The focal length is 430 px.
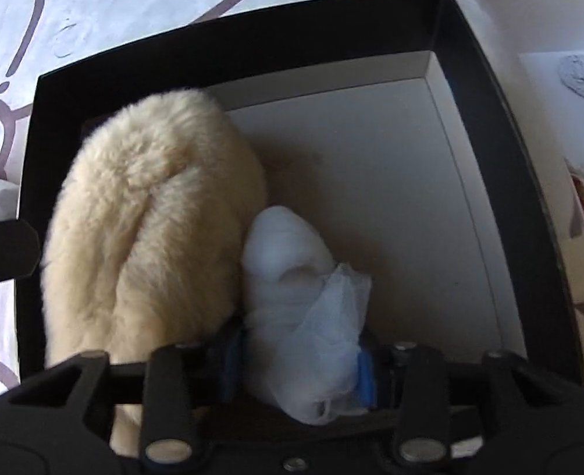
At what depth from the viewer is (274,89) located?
212mm

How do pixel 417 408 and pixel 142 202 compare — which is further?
pixel 142 202

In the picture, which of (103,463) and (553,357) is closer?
(103,463)

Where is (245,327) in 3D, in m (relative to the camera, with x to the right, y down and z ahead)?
(-0.014, 0.027, 0.127)

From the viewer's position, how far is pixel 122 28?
0.862ft

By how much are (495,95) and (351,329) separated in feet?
0.394

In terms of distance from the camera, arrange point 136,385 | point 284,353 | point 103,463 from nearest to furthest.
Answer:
point 103,463
point 136,385
point 284,353

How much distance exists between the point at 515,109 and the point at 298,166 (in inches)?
5.11

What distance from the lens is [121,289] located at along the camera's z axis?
0.422ft

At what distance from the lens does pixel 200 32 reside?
0.173 meters

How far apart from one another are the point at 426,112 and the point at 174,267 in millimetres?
142

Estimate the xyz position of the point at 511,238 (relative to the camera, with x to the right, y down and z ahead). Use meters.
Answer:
(0.093, 0.001, 0.168)

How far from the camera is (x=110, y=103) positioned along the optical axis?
0.204 meters

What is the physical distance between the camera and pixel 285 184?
0.200 m

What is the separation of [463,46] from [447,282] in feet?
0.349

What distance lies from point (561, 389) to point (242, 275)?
0.097 meters

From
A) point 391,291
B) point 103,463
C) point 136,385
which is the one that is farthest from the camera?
point 391,291

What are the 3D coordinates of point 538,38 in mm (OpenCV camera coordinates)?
(271, -216, 388)

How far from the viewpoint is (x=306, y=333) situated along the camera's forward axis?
12.5cm

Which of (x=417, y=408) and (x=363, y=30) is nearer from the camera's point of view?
(x=417, y=408)

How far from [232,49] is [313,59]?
0.130ft

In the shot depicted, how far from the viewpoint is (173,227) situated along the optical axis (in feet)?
0.447

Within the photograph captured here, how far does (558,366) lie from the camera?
134 mm
